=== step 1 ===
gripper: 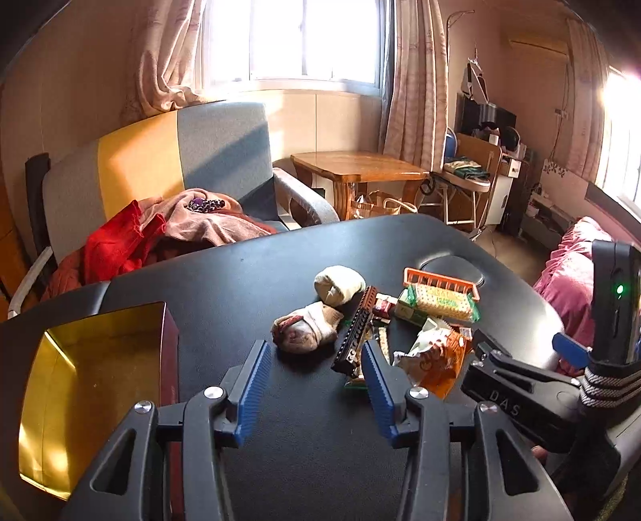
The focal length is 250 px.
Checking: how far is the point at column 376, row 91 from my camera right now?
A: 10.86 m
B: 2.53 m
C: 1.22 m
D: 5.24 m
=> C
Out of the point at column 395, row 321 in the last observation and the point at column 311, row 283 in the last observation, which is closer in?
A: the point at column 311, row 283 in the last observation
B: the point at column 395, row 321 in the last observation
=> B
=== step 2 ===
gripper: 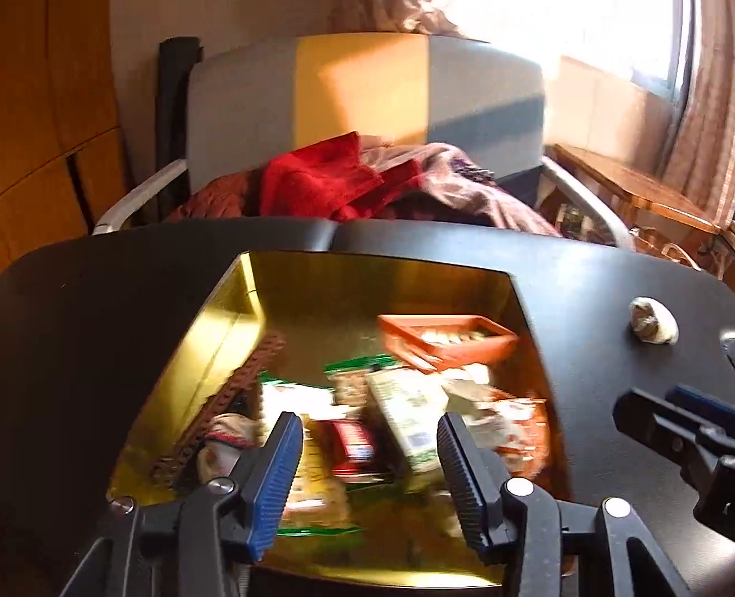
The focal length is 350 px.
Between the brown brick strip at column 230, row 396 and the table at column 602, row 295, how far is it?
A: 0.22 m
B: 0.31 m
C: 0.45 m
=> C
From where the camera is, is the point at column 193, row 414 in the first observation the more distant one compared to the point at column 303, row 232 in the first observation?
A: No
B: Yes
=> A
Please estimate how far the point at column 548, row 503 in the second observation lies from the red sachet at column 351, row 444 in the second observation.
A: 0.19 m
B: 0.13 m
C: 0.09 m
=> B
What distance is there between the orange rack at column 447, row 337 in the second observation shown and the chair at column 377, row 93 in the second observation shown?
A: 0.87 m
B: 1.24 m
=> A
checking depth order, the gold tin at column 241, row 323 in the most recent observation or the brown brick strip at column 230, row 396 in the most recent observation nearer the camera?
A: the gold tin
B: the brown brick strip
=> B
